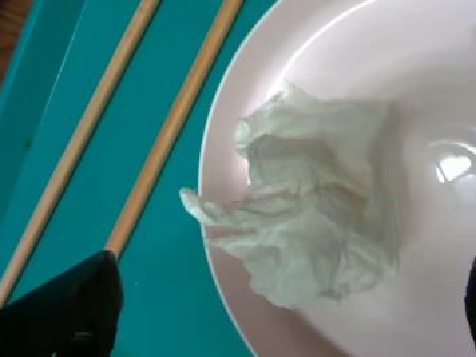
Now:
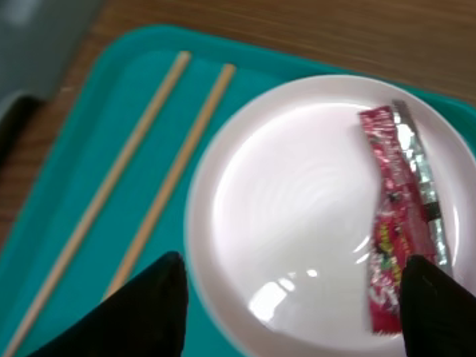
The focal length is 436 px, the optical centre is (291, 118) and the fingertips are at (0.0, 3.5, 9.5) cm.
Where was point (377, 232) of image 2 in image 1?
out of view
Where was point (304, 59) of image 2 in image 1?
out of view
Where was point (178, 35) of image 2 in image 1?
out of view
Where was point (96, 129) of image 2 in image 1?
[73, 30]
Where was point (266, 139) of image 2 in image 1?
[328, 47]
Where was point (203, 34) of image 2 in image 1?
out of view
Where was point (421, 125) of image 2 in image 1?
out of view
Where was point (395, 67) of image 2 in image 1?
out of view
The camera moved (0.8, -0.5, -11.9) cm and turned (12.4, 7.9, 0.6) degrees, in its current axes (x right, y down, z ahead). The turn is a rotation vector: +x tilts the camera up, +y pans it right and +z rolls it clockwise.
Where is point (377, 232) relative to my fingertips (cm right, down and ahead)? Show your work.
In image 1: out of view, so can't triangulate
Depth ≈ 26.7 cm
Right of the camera = (x − centre x) × depth ÷ focal length = (377 − 291) × 26.7 ÷ 436 = 5.3 cm
Down from the camera = (y − centre y) × depth ÷ focal length = (232 − 118) × 26.7 ÷ 436 = 7.0 cm
Offset = (right, down, depth) − fingertips = (5.3, 7.0, 26.7) − (0.0, 3.5, 9.5) = (5.3, 3.5, 17.2) cm
Between the fingers? no
